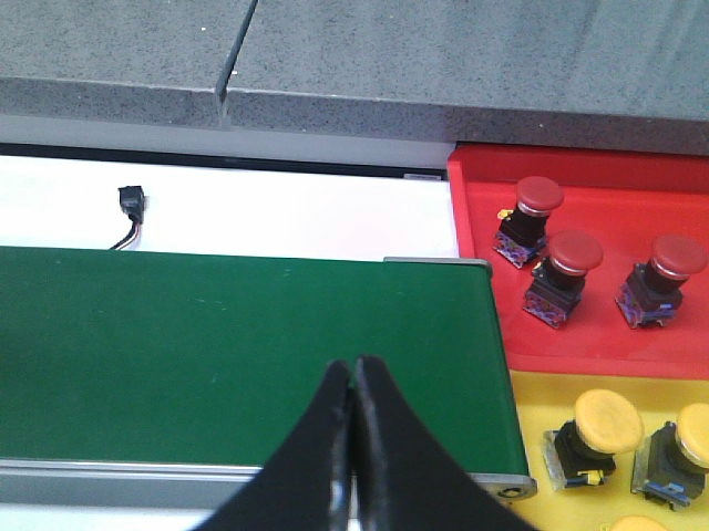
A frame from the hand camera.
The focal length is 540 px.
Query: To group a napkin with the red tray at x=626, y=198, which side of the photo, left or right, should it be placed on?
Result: Right.
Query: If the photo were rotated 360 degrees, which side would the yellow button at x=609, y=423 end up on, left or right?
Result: Right.
